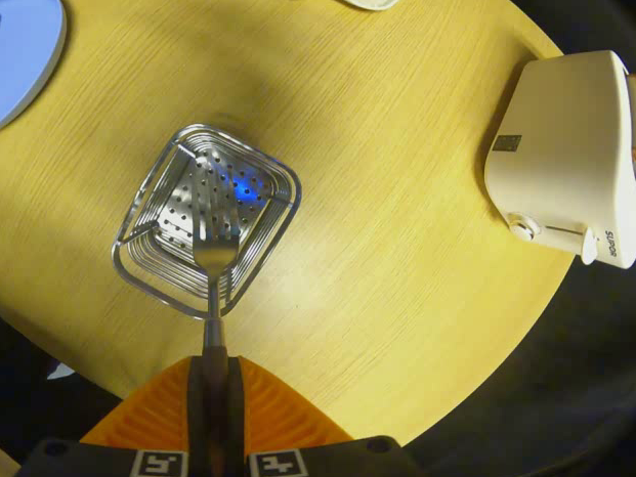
Prompt: How far from the spot at pixel [65, 255] is the blue plate at [22, 71]?
Response: 216 millimetres.

Prompt: How far does the blue plate at [22, 71] lie from the point of view of this shot?
Response: 182 millimetres.

Prompt: Ranking the spot at pixel [65, 255] and the fork at [214, 260] by distance from the camera, which comes out farther?
Response: The spot at pixel [65, 255].

Prompt: what's the real distance the fork at [214, 260] to the spot at pixel [472, 396]
Response: 403 millimetres.

Prompt: Taking depth into account, what's the distance between the spot at pixel [232, 321] and the spot at pixel [162, 341]?
Response: 70 millimetres.

Prompt: Measure how much further back the spot at pixel [162, 341] is relative to the spot at pixel [151, 94].
Response: 35 millimetres.

Prompt: Is the camera closer to the spot at pixel [232, 321] than to the spot at pixel [472, 396]? Answer yes or no.
Response: Yes.

Prompt: Report the depth value at the spot at pixel [501, 161].
Response: 266 millimetres.

